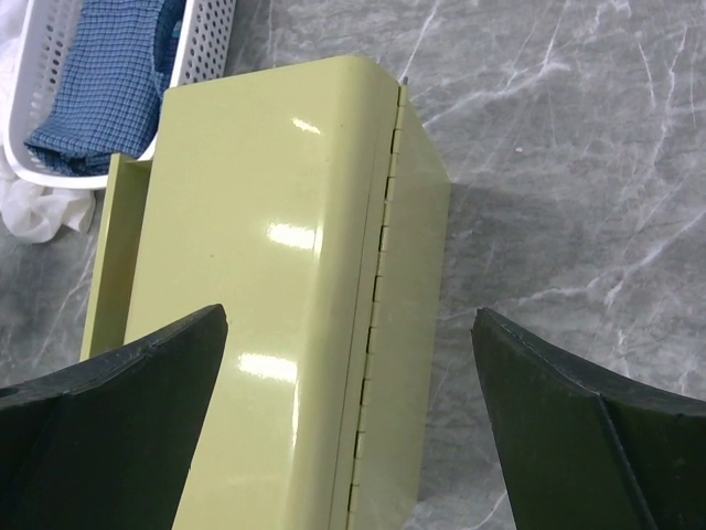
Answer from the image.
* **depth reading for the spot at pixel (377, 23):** 42.9 centimetres.
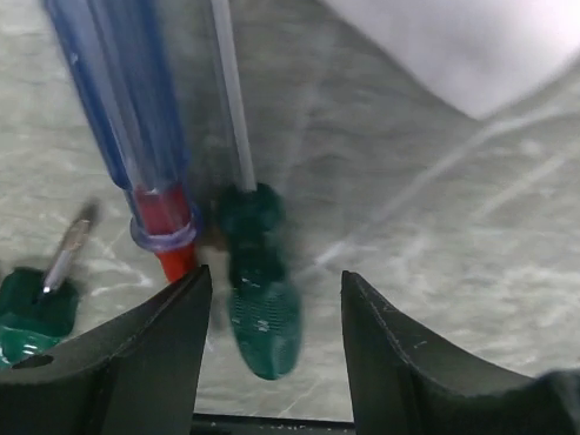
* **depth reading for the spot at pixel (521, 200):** 15.9 centimetres.
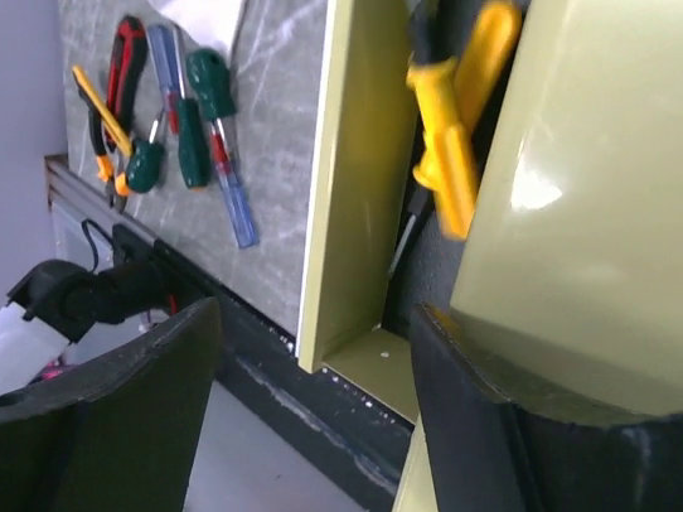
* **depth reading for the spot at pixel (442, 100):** 19.7 centimetres.
